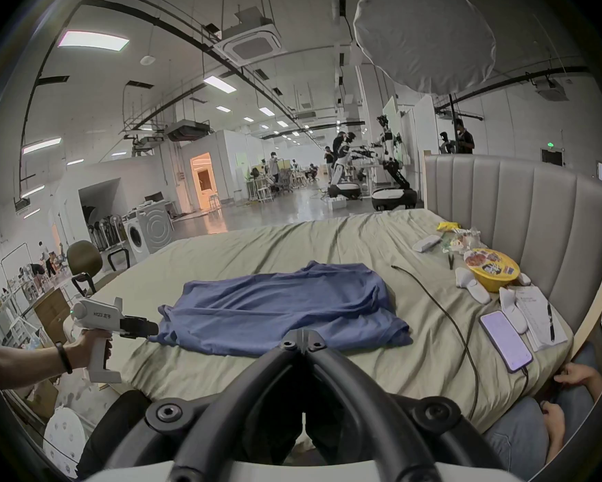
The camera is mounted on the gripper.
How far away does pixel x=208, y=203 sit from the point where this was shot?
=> 712.8 cm.
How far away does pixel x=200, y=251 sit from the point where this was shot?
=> 102.3 cm.
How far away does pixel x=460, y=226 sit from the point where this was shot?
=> 69.1 cm.
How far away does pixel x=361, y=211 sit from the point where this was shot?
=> 313.6 cm.
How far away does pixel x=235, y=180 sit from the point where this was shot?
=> 690.7 cm.
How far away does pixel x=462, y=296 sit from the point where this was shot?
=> 37.2 cm.
